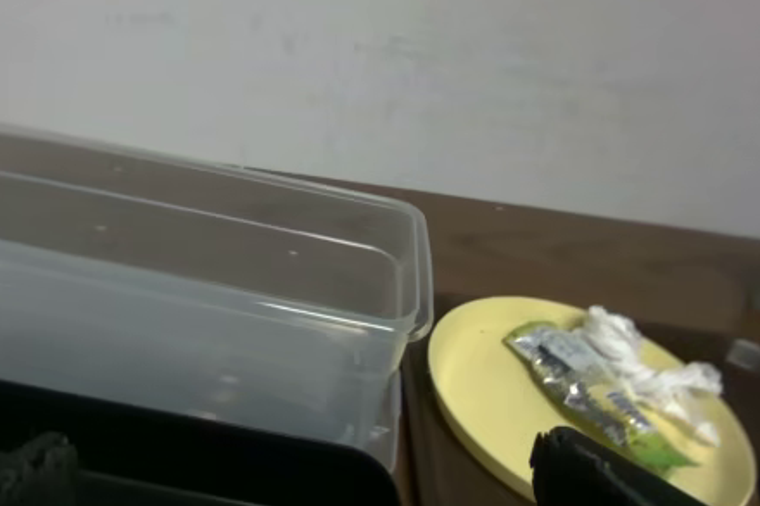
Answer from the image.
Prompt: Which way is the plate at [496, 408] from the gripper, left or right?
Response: Right

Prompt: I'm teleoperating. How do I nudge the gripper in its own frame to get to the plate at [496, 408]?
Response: Right: 11.7 cm, then down: 15.6 cm, then forward: 19.4 cm

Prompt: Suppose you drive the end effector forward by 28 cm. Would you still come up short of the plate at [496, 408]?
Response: No

